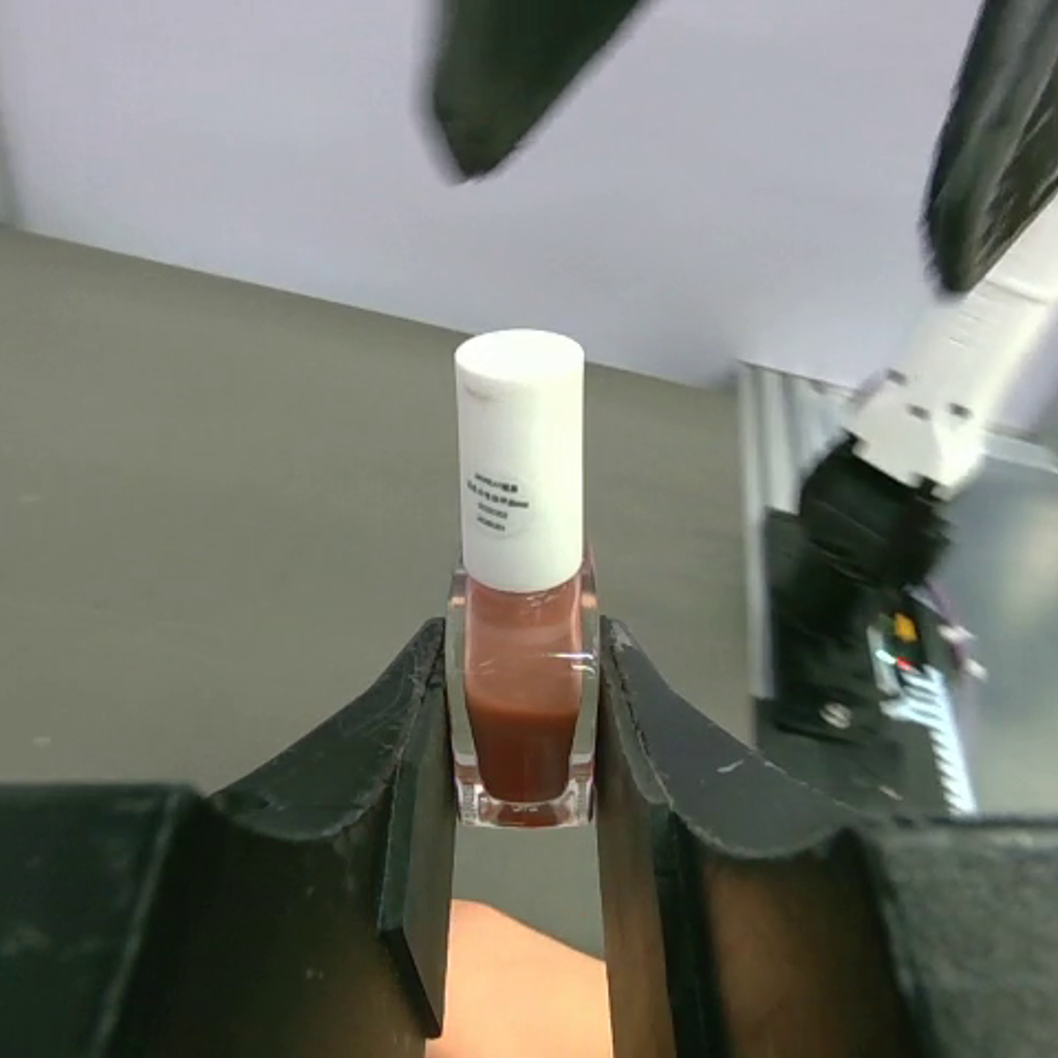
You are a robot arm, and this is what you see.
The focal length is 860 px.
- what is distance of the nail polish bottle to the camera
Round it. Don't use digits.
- eleven centimetres
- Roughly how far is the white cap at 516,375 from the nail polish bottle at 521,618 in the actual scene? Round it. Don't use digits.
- three centimetres
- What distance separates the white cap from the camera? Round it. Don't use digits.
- ten centimetres
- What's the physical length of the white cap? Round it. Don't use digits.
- three centimetres
